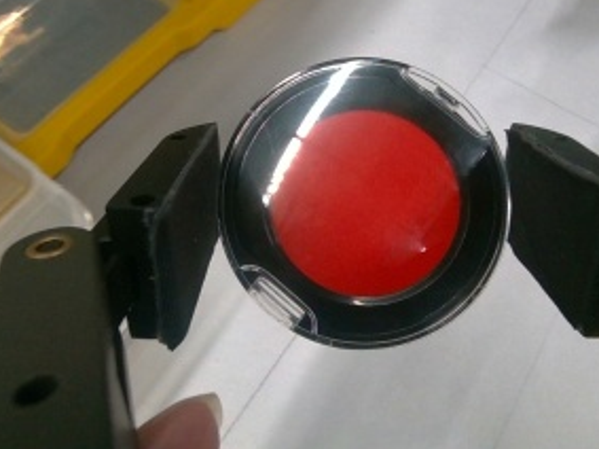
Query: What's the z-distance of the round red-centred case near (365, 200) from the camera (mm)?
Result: I'd estimate 90 mm.
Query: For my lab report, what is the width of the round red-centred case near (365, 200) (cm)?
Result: 5.6 cm
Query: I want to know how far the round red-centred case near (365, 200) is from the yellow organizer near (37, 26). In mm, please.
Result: Approximately 258 mm.
